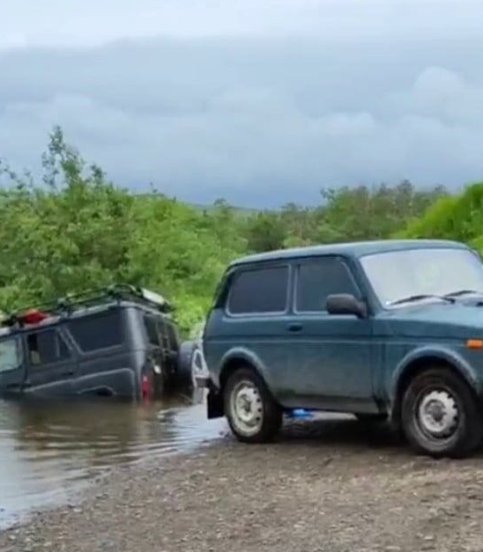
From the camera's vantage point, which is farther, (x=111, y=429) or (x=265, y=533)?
(x=111, y=429)

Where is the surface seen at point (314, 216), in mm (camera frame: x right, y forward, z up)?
(3501, 64675, 2882)

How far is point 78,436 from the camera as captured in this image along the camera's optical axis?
16.7 m

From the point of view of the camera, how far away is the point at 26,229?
104 feet

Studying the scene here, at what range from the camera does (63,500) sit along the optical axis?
11738 mm

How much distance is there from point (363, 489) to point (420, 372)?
175cm

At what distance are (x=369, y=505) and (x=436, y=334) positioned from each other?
237cm

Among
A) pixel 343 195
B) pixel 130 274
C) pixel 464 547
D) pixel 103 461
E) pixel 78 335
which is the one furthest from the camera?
pixel 343 195

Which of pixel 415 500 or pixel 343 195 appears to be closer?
pixel 415 500

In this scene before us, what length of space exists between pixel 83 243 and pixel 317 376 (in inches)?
784

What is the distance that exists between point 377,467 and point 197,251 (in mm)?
26185

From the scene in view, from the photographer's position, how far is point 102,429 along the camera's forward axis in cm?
1732

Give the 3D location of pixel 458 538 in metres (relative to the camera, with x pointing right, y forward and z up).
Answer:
(1.33, 8.12, -1.60)

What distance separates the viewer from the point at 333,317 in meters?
12.5

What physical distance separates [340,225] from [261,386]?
1799 inches

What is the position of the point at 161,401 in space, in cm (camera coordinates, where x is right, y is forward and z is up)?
(-122, 2040, -191)

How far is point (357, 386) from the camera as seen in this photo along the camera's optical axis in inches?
480

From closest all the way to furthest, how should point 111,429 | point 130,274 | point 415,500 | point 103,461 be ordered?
point 415,500 < point 103,461 < point 111,429 < point 130,274

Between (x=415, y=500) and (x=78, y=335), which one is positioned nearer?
(x=415, y=500)

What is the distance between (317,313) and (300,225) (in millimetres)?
51701

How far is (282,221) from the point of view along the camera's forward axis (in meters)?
68.0

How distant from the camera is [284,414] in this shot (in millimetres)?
13523

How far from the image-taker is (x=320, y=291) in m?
12.8
